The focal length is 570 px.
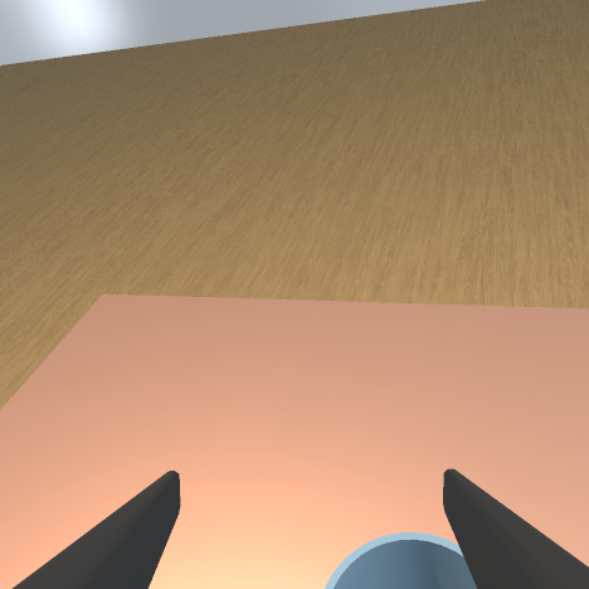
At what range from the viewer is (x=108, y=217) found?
2304mm

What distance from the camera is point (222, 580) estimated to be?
1.045 feet

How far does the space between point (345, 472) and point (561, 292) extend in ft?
4.06

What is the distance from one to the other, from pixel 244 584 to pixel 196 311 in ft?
0.90

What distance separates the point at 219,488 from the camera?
37.0 cm

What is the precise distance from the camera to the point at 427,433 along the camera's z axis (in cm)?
37.2

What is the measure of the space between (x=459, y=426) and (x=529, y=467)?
50 millimetres

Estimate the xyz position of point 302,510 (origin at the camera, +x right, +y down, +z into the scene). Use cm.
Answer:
(0.5, 13.2, 34.5)

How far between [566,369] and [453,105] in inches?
94.45

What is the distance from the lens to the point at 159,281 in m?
1.83

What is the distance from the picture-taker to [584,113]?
222.3 cm

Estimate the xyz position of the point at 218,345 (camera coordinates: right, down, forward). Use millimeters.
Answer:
(-65, 44, 490)

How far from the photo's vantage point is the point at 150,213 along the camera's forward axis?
225.7 centimetres

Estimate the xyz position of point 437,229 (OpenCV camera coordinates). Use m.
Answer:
(0.441, -0.199, 1.760)

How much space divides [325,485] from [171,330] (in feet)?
0.75

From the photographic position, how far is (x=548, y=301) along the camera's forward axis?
1398 mm

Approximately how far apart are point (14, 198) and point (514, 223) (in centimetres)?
217.9

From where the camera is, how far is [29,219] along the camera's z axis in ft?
8.00
